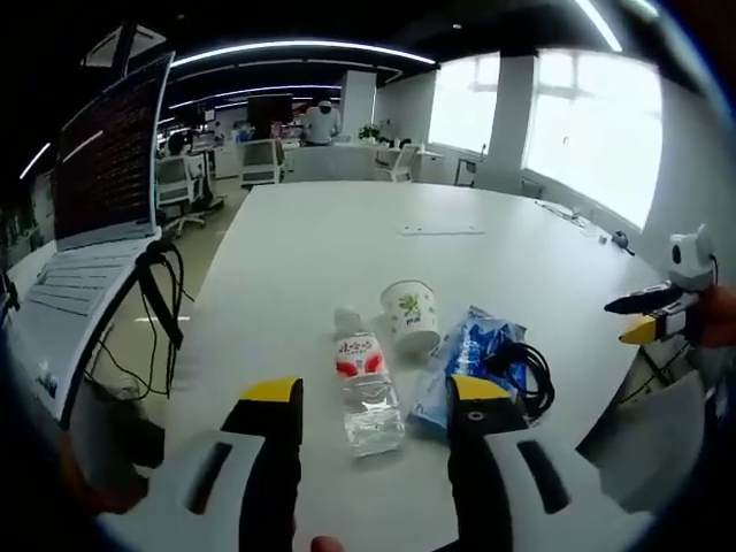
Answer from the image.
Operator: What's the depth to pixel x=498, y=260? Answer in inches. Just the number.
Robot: 21.3
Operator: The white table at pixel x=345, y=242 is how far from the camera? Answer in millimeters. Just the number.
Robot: 537
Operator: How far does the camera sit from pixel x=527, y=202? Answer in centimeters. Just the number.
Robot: 128.9
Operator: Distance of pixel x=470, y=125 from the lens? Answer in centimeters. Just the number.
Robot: 314.0
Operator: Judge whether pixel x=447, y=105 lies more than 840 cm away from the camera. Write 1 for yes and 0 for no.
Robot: 0
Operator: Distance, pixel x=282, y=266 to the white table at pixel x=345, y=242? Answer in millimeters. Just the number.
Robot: 160
